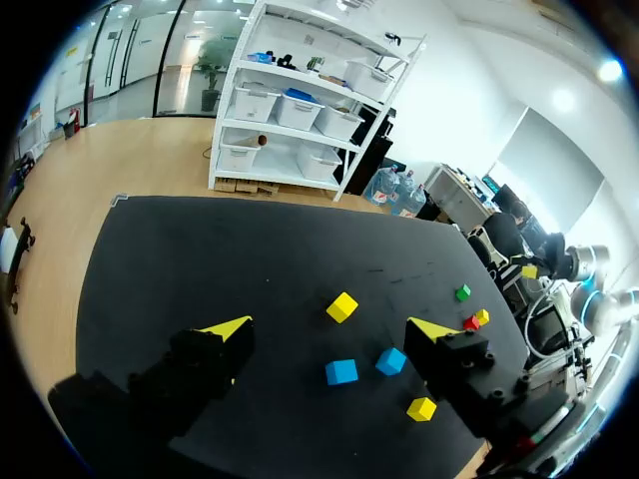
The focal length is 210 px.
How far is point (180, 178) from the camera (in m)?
1.293
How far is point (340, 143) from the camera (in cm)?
144.1
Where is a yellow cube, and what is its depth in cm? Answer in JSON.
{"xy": [344, 304], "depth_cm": 29.5}
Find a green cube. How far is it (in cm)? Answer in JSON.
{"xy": [462, 293], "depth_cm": 46.7}
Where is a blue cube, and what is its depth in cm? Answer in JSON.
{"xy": [340, 371], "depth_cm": 22.5}
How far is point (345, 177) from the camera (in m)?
1.772
